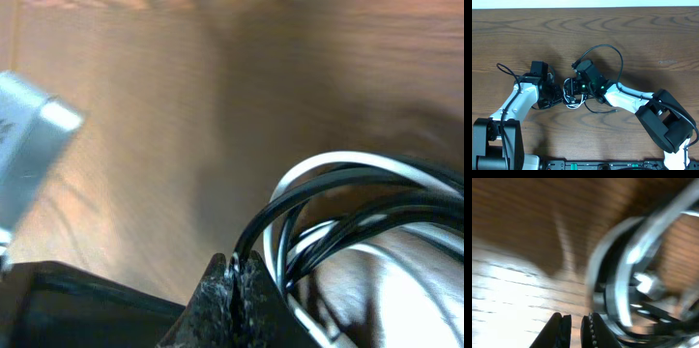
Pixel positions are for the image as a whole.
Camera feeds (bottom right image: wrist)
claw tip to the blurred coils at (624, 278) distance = 0.04 meters
